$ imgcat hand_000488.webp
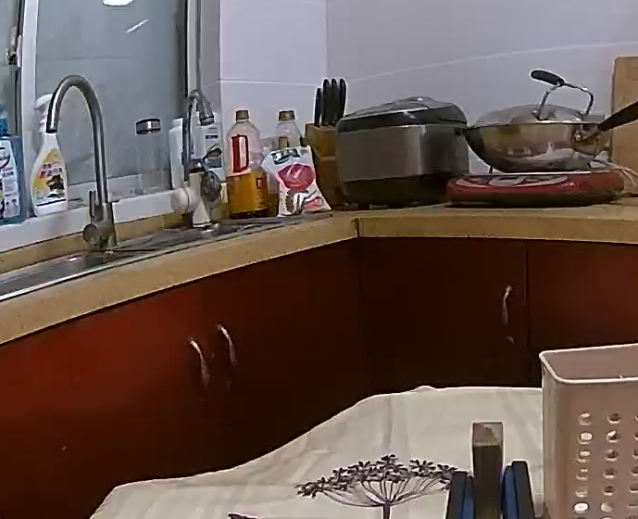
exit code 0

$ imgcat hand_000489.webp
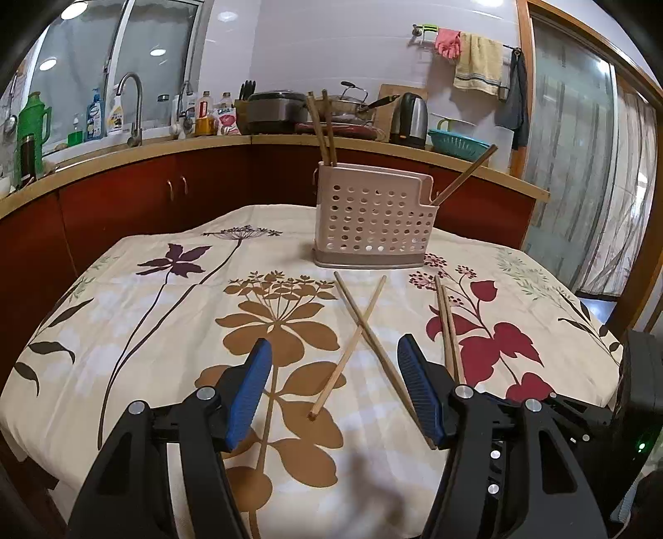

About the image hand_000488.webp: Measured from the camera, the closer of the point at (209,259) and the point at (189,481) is the point at (189,481).
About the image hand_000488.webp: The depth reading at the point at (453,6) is 59.7 inches.
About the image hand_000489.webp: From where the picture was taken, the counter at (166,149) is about 22.8 inches away.
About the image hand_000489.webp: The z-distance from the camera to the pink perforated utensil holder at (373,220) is 13.8 inches.
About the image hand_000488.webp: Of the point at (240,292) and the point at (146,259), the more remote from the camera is the point at (240,292).
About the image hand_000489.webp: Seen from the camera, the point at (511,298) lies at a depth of 13.9 inches.
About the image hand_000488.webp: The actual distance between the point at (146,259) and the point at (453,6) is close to 46.8 inches.
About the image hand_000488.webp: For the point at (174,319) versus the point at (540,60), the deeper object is the point at (540,60).
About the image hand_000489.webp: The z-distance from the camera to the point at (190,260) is 14.1 inches.
